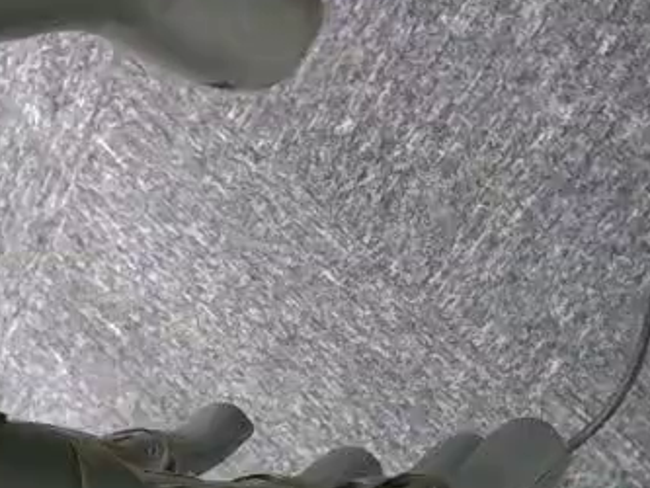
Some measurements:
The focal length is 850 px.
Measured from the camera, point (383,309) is 78.3 centimeters away.
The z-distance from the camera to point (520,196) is 68.5 centimeters.
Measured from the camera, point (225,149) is 83.1 centimeters away.
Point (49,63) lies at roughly 92.4 centimeters from the camera.
